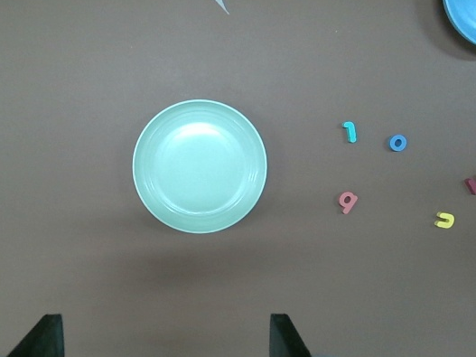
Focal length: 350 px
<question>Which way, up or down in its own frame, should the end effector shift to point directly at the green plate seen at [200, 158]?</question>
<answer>It's up.</answer>
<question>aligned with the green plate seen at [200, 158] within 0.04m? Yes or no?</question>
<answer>No</answer>
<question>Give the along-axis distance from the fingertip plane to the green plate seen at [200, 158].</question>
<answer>Still 0.377m.</answer>
